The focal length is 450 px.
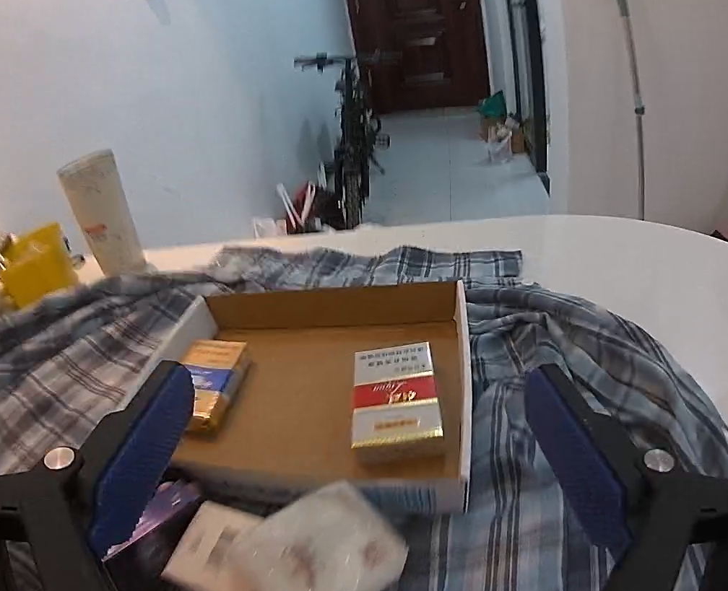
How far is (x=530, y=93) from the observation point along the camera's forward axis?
225.0 cm

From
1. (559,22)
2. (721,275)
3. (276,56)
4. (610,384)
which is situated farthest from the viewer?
(276,56)

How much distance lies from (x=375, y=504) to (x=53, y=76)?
3.550 ft

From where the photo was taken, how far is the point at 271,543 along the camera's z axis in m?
0.175

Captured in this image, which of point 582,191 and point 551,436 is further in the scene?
point 582,191

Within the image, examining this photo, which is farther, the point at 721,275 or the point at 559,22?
the point at 559,22

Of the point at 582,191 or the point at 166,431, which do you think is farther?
the point at 582,191

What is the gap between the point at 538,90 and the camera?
2172 mm

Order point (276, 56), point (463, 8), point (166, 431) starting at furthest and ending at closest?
1. point (463, 8)
2. point (276, 56)
3. point (166, 431)

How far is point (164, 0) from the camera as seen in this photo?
1094 millimetres

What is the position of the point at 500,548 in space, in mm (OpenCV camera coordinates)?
(73, 138, 204)

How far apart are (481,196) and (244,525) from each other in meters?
2.277

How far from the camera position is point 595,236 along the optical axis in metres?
0.453

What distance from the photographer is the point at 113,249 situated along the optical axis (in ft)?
1.675

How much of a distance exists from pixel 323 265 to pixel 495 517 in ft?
1.082

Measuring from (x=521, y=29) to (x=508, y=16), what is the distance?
503mm

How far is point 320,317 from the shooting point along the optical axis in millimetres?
388

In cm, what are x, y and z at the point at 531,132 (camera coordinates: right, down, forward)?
(101.9, -95.7, 240.2)

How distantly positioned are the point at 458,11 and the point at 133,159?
3412mm

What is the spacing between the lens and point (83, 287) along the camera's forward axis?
419 millimetres

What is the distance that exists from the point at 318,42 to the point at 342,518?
3.079 meters

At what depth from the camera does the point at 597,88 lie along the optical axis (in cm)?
118.9

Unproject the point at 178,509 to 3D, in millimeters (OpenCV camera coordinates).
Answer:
(-100, 121, 209)
